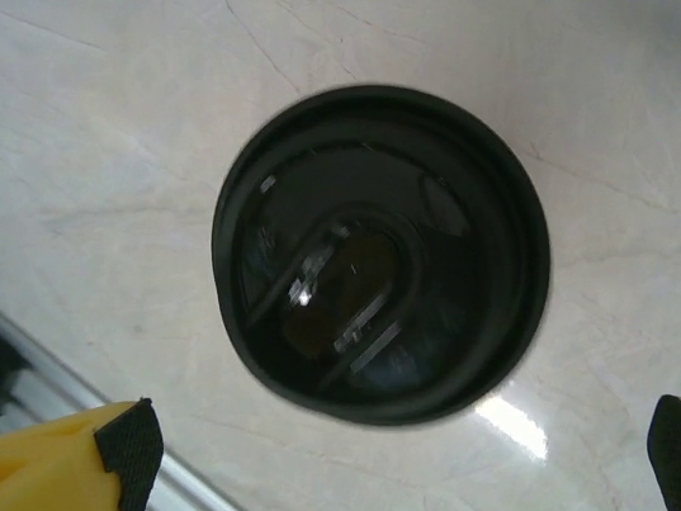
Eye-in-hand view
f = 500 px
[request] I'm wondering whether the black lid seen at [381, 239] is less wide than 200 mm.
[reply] Yes.
